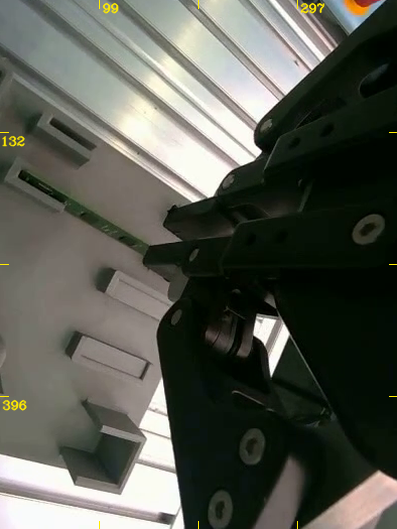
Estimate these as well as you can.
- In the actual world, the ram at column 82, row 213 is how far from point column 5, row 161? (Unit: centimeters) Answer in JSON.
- {"value_cm": 5.4}
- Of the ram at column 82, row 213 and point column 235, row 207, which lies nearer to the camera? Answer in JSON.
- {"value": "point column 235, row 207"}
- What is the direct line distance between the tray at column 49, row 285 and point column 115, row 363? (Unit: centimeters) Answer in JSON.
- {"value_cm": 6.9}
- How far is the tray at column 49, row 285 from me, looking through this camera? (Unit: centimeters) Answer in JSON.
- {"value_cm": 25.2}
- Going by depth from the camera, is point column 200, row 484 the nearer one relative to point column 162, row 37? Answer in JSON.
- {"value": true}
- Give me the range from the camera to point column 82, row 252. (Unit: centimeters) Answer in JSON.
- {"value_cm": 26.2}
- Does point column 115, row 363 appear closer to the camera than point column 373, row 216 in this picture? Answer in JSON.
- {"value": false}
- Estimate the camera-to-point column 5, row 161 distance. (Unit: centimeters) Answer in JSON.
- {"value_cm": 23.5}
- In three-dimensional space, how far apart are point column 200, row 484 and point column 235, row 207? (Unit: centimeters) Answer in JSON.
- {"value_cm": 7.8}
